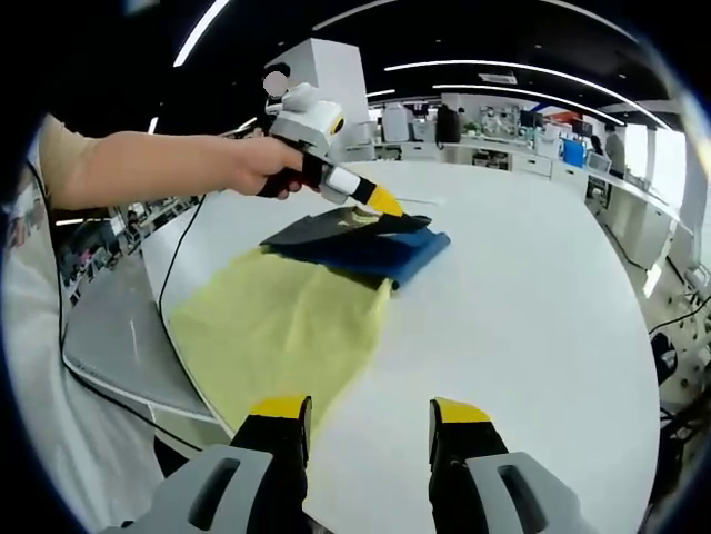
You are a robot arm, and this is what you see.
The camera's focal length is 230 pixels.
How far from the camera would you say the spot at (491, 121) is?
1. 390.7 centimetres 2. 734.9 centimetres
1

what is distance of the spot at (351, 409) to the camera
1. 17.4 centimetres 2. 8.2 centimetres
1

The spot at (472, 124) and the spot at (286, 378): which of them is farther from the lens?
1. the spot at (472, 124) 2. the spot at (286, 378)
1

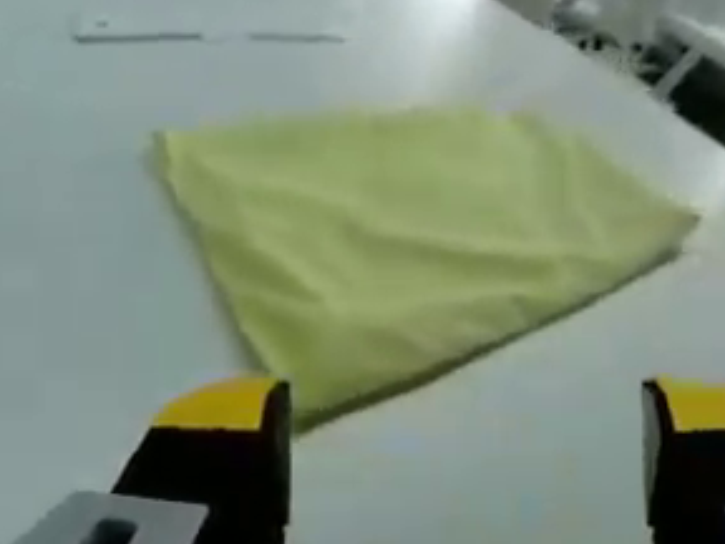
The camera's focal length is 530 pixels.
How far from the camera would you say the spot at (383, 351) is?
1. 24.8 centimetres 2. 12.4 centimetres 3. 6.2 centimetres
1

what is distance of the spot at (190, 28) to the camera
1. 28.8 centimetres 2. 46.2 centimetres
2

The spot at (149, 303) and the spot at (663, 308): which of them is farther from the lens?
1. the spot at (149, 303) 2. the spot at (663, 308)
2

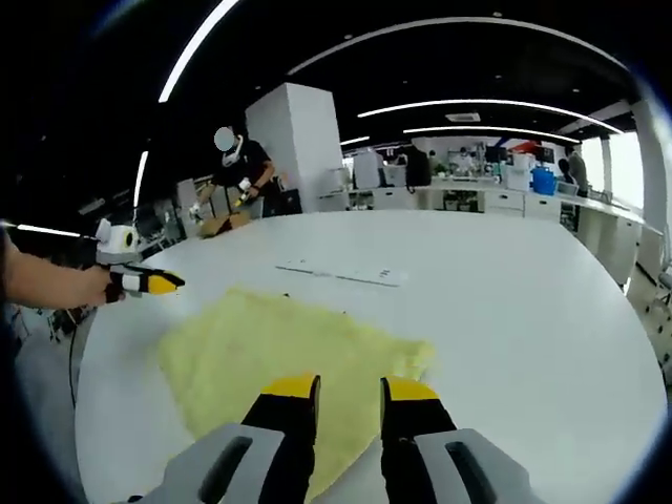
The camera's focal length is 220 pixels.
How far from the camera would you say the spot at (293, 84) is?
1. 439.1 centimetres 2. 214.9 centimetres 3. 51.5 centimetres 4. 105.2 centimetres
2

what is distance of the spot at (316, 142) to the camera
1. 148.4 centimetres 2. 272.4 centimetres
2

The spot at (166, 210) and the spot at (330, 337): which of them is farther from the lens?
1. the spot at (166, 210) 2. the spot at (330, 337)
1

